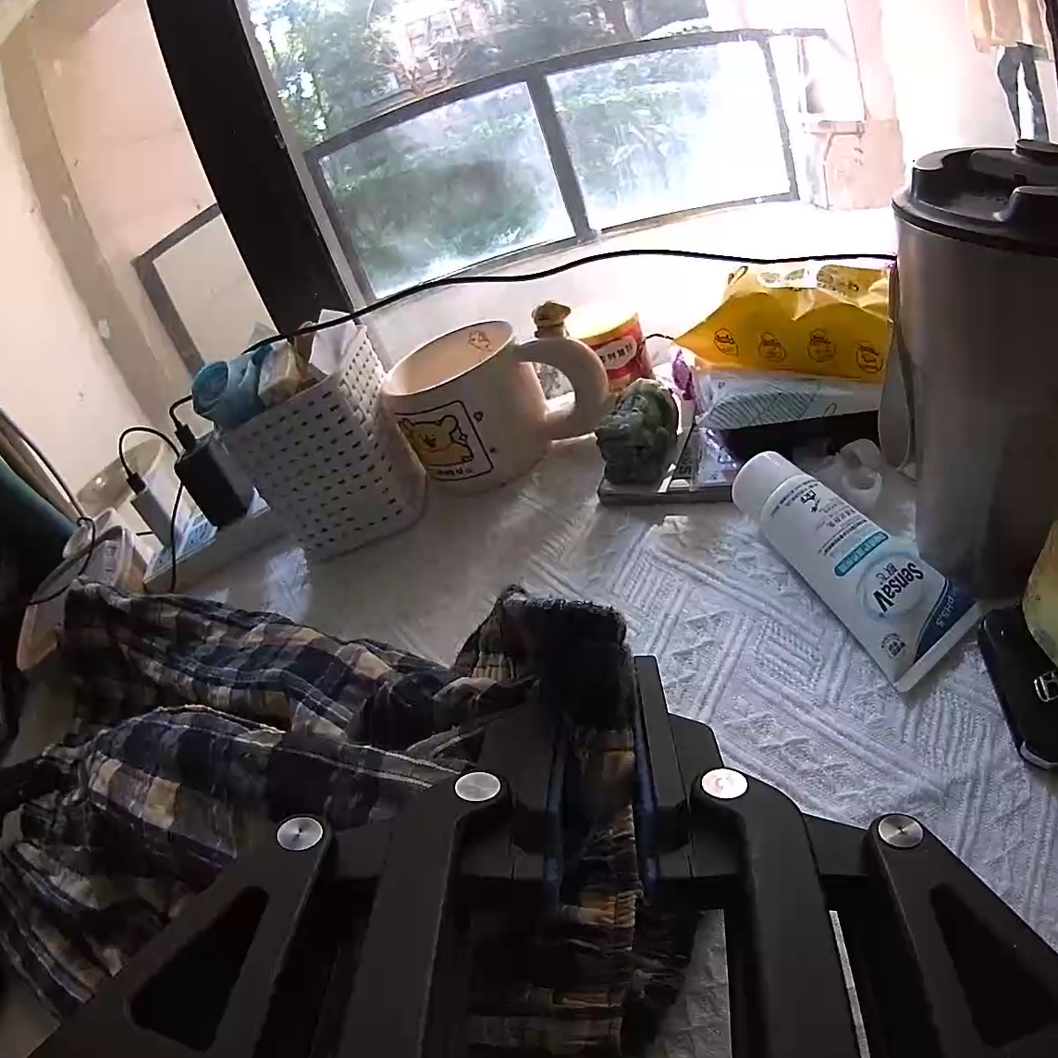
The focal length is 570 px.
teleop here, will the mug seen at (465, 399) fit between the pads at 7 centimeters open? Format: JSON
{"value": false}
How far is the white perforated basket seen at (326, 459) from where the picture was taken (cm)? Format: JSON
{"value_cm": 31.6}
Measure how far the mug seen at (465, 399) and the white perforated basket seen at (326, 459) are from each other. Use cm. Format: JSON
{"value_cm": 9.3}
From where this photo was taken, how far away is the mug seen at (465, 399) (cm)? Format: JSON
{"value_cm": 32.0}
